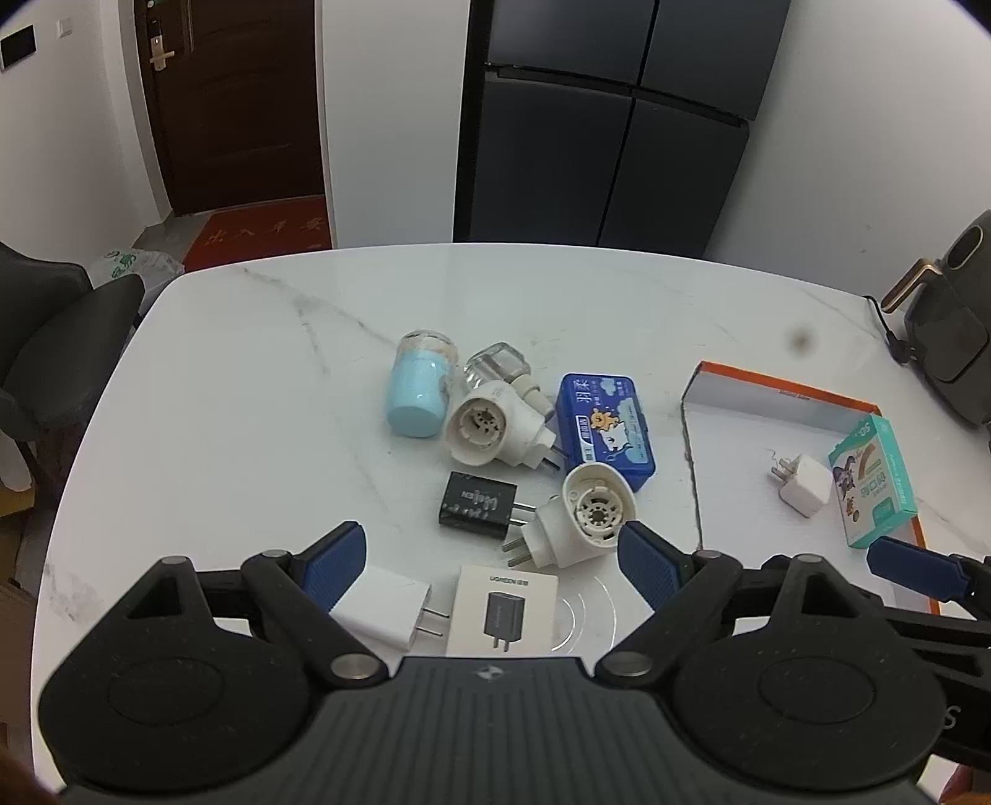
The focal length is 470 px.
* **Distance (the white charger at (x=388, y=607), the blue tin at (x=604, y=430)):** 18 cm
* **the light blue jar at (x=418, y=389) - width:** 4 cm
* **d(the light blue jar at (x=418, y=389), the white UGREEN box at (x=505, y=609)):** 15 cm
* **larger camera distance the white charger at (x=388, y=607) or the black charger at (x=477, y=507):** the black charger
